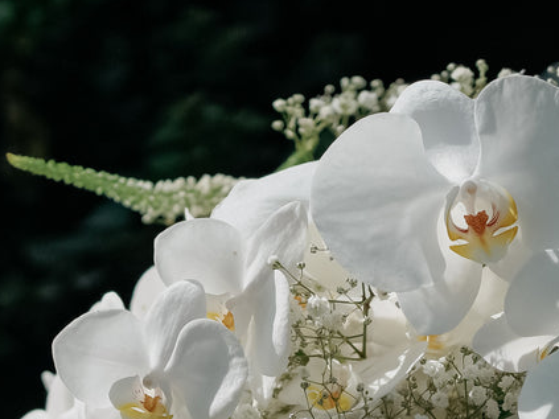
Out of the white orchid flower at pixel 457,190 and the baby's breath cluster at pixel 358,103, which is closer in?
the white orchid flower

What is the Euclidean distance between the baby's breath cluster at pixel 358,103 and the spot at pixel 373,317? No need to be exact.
about 11 cm

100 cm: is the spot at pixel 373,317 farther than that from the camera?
no

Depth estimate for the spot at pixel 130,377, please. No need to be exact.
about 71 cm

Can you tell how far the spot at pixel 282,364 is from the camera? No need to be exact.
about 70 cm

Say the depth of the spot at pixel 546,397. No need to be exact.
about 67 cm

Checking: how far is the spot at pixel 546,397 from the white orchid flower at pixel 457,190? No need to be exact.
about 8 cm

